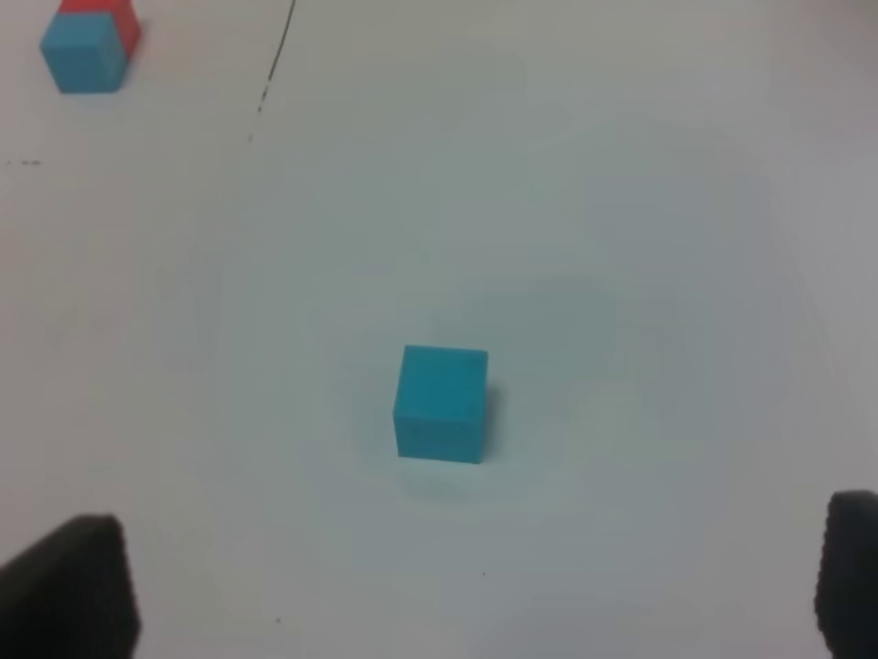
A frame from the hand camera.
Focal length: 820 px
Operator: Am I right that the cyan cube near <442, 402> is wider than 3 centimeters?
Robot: Yes.
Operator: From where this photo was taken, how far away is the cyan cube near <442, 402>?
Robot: ~39.6 centimeters.
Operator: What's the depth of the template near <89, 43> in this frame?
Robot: ~59.0 centimeters.
